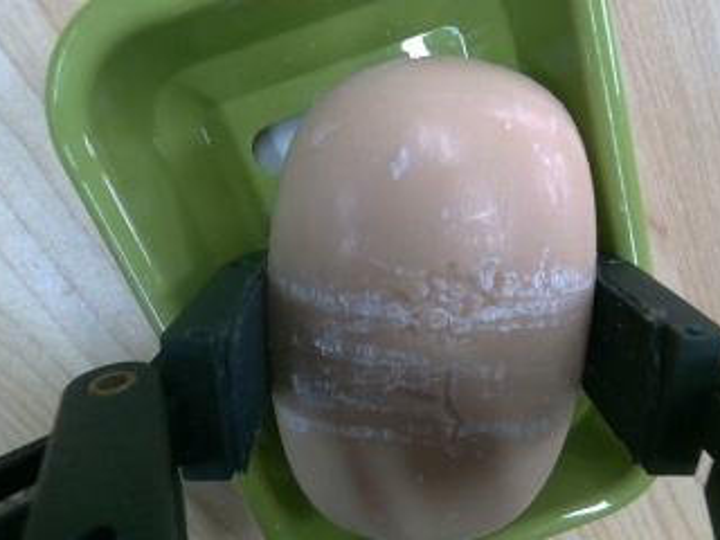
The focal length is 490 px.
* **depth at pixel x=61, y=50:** 7.7 cm
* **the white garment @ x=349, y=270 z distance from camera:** not found
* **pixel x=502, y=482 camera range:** 8.3 cm
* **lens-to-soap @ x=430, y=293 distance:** 7.2 cm
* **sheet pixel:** no sheet in view
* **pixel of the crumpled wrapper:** no crumpled wrapper in this image
